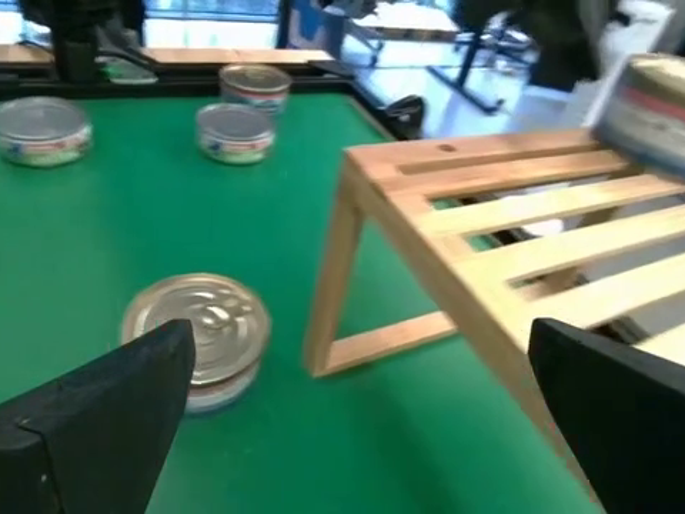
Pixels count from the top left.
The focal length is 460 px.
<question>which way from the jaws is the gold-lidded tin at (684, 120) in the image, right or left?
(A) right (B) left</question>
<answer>A</answer>
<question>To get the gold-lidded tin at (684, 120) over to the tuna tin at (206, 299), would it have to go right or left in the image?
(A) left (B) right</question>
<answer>A</answer>
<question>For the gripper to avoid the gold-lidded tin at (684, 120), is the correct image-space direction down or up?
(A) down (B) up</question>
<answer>A</answer>
